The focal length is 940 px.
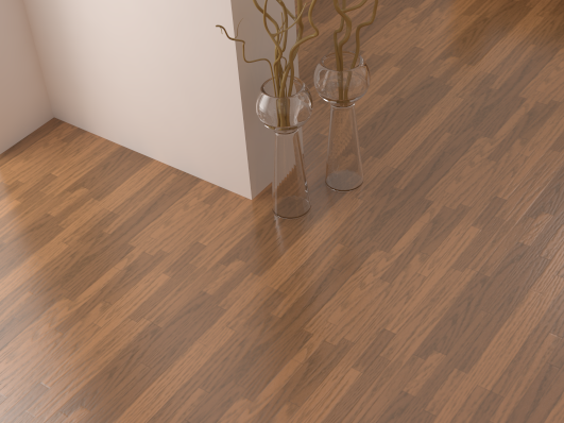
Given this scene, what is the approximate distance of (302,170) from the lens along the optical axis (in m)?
3.46

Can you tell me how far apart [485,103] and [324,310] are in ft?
4.52

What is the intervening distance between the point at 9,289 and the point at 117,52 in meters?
1.01

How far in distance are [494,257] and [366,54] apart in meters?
1.45

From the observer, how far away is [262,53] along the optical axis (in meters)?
3.37

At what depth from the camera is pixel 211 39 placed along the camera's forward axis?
3.27m

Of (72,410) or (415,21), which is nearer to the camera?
(72,410)

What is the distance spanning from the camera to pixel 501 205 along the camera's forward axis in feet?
11.6

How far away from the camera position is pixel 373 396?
2893mm

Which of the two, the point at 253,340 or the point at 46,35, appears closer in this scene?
the point at 253,340

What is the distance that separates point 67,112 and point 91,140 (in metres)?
0.19

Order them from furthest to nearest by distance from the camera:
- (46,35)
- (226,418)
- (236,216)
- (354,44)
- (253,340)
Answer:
(354,44) → (46,35) → (236,216) → (253,340) → (226,418)

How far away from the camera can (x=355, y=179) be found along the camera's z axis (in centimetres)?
363

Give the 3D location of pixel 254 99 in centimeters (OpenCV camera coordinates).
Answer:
(-10, -41, 343)

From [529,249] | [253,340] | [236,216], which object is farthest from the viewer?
[236,216]

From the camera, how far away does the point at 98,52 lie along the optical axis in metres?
3.71

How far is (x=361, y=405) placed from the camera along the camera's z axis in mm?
2871

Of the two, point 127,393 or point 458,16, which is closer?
point 127,393

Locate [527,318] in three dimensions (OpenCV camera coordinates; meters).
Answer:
(0.79, 0.35, 3.11)

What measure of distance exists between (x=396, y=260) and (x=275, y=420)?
799mm

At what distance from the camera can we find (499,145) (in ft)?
12.5

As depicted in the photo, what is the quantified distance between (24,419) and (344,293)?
1.13m

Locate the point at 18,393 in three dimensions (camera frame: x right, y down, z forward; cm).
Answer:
(-85, 59, 298)
